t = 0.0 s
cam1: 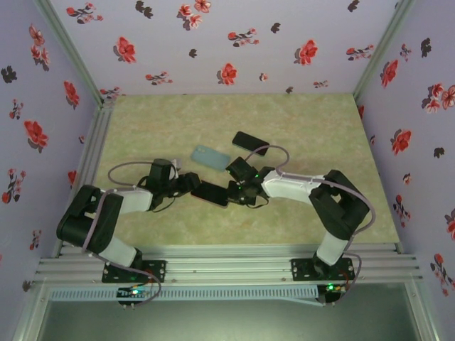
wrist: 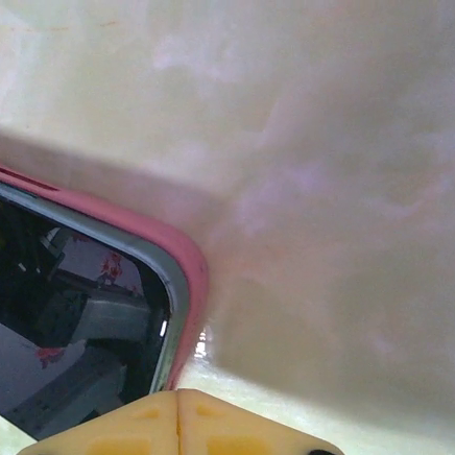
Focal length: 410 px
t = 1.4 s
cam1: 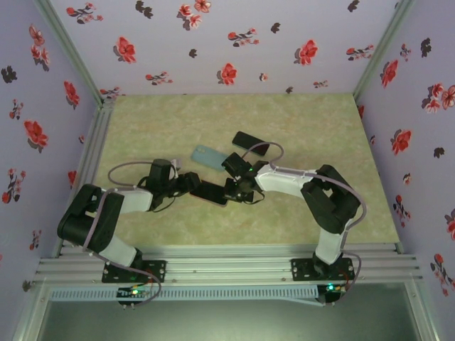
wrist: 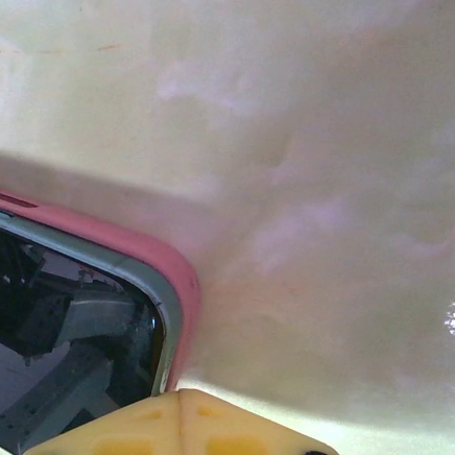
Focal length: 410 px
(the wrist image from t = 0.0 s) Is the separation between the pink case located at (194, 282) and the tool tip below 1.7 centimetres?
no

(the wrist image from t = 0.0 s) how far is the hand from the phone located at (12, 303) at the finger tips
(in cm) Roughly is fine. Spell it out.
five centimetres

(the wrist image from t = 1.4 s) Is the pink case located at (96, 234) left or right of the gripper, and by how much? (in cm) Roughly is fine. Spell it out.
left two centimetres

